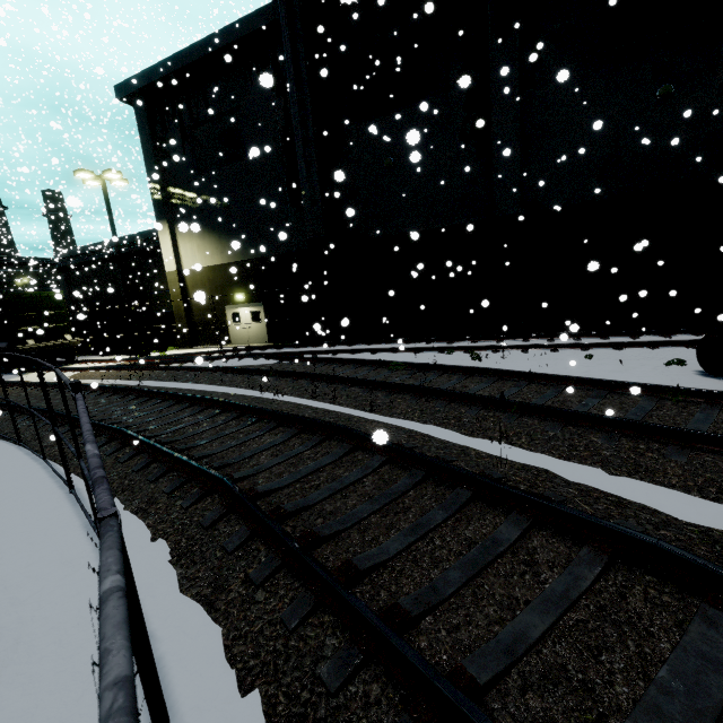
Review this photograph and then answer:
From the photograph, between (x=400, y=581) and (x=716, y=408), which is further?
(x=716, y=408)

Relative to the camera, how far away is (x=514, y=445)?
18.3 ft

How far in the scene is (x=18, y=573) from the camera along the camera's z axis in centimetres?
384

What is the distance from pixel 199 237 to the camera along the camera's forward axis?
22250mm

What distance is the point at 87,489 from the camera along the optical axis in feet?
13.3

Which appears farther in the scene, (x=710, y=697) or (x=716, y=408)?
(x=716, y=408)

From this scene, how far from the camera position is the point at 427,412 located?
7.24 m

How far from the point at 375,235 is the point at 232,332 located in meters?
11.2

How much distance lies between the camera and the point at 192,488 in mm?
5055

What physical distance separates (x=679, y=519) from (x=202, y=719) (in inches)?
176

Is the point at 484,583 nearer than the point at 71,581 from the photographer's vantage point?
Yes

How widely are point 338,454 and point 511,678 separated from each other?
3.58 metres

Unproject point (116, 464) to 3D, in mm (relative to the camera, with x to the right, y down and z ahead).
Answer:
(-4221, 1784, 6238)

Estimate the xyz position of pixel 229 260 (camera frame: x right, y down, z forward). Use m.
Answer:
(-7.88, -6.06, 21.66)

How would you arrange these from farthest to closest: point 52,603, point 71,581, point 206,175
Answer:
point 206,175 > point 71,581 > point 52,603

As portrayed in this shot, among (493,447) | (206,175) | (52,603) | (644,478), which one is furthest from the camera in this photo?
(206,175)

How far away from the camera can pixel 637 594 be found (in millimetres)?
2766

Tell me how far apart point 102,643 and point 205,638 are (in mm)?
3045

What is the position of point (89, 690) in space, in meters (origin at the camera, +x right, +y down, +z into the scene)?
(-1.91, 2.32, 2.54)

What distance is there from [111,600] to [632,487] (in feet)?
17.1

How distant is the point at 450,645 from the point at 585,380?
259 inches

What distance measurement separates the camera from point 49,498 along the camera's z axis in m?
5.42

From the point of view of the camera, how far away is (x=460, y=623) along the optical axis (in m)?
2.68
